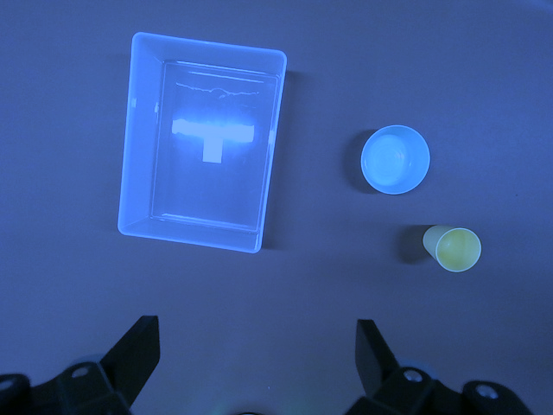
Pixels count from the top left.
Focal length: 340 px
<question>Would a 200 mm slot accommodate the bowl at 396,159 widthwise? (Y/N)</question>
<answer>Y</answer>
